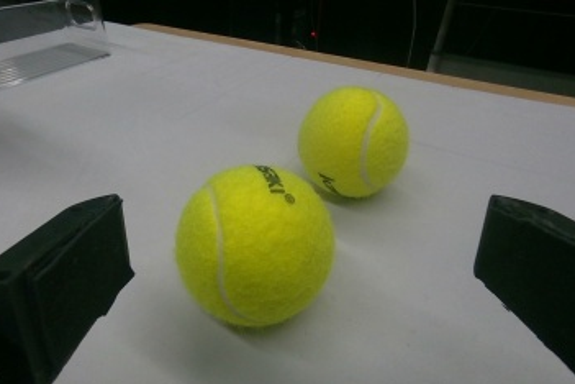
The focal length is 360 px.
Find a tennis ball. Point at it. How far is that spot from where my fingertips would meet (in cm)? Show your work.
Where the fingertips would meet: pixel (299, 217), depth ≈ 11.2 cm
Tennis ball: pixel (253, 233), depth ≈ 12.3 cm
Ahead = object depth - fingertip depth = 12.3 - 11.2 = 1.1 cm
Right of the fingertips ≈ -1.5 cm
Down from the fingertips ≈ 0.6 cm
Distance = √(ahead² + right² + down²) = √(1.1² + (-1.5)² + 0.6²) = 2.0 cm
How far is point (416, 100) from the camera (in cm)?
35.3
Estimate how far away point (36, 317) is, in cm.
5.9
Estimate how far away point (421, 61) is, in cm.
144.0
